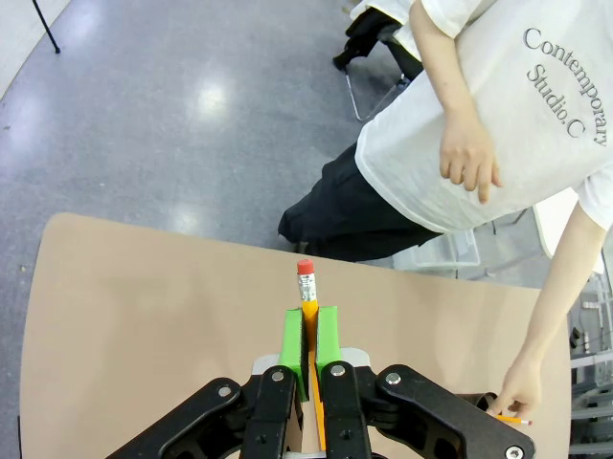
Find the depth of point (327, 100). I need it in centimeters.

Roughly 196.2 centimeters from the viewpoint.

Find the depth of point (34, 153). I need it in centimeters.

Roughly 115.8 centimeters from the viewpoint.

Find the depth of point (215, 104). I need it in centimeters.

Roughly 162.4 centimeters from the viewpoint.

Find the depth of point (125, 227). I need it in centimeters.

Roughly 41.2 centimeters from the viewpoint.

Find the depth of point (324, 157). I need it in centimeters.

Roughly 179.6 centimeters from the viewpoint.

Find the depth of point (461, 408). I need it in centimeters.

Roughly 8.3 centimeters from the viewpoint.

